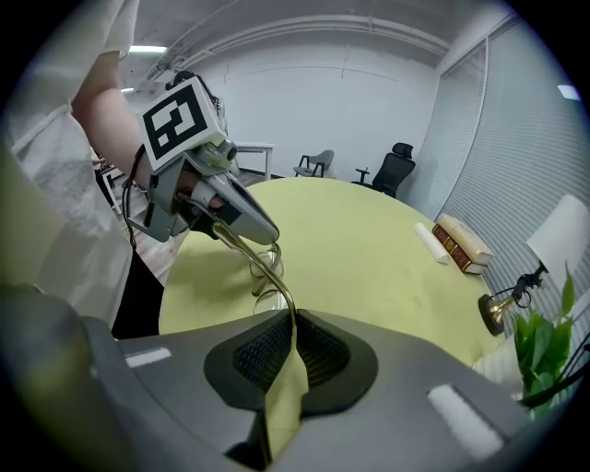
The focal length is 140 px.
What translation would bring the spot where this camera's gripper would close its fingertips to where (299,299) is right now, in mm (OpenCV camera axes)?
(14, 34, 76)

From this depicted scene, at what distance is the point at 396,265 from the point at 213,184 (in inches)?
13.70

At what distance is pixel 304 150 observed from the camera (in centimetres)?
227.9

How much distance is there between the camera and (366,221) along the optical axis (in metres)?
0.385

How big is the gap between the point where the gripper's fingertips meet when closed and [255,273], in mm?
110

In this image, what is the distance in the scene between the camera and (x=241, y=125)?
2403 mm

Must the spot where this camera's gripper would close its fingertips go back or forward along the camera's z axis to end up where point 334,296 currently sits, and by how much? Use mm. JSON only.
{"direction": "forward", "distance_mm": 85}

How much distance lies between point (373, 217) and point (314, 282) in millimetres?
342

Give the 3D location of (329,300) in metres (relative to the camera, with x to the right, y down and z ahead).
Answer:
(0.051, 0.091, 0.187)

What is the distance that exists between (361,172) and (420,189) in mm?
866

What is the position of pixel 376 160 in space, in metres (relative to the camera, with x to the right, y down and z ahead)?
(1.301, -1.202, 1.856)

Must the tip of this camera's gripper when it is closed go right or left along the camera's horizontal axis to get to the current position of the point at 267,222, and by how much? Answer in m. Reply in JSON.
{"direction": "left", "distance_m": 0.024}

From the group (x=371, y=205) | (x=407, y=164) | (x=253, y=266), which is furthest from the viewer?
(x=407, y=164)

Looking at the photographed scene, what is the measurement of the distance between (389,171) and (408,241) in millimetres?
1892

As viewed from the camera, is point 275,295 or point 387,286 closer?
point 275,295

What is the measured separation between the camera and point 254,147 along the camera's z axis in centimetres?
146.5

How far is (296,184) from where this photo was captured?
1.770 feet

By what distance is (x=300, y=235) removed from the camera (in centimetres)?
29.1

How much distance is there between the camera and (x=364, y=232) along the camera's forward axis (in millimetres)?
335

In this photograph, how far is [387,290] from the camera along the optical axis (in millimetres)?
206

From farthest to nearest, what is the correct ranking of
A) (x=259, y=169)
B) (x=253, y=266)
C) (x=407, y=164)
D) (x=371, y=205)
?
(x=259, y=169), (x=407, y=164), (x=371, y=205), (x=253, y=266)

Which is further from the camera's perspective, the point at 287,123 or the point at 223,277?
the point at 287,123

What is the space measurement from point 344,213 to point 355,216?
3.6cm

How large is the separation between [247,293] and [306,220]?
0.724 ft

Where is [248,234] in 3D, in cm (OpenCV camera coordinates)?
(-5.0, -0.2, 14.7)

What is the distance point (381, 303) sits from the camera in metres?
0.187

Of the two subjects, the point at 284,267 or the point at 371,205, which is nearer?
the point at 284,267
